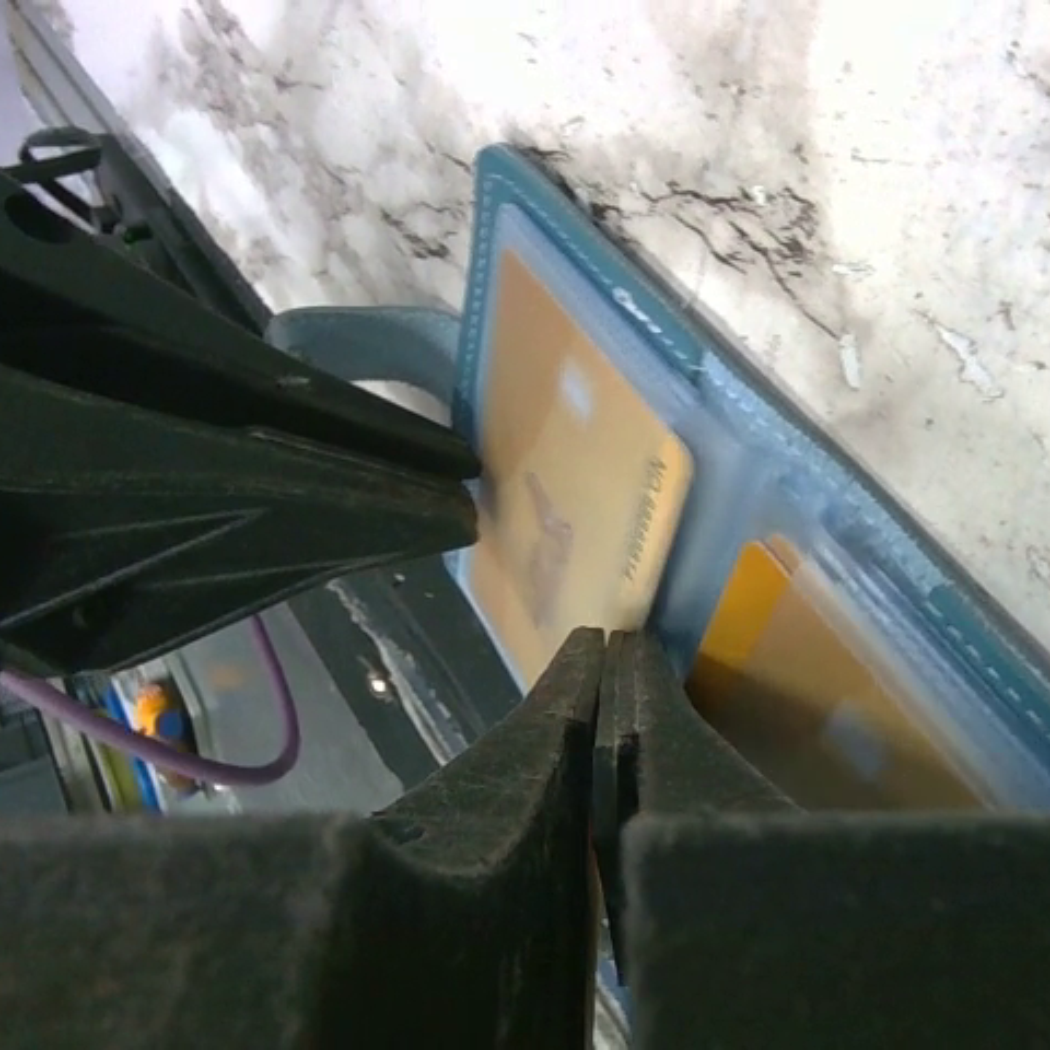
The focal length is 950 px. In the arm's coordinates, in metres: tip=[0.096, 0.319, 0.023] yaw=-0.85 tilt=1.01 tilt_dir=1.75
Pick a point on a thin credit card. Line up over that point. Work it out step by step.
Thin credit card: pixel (589, 469)
Going straight down, the gripper lands at: (673, 625)
Offset right in the image ≈ -0.010 m
Offset up in the image ≈ 0.026 m
Image right, in the arm's axes = (cos(yaw), sin(yaw)) = (cos(-0.85), sin(-0.85)) = (0.660, -0.751)
Image up, in the arm's axes = (-sin(yaw), cos(yaw)) = (0.751, 0.660)
Move = offset right · image right + offset up · image up = -0.010 · (0.660, -0.751) + 0.026 · (0.751, 0.660) = (0.013, 0.025) m
New position = tip + move = (0.096, 0.319) + (0.013, 0.025) = (0.109, 0.344) m
Length of the move = √(0.013² + 0.025²) = 0.028 m
Already lined up (within 0.02 m)? 0.028 ≥ 0.02, so no
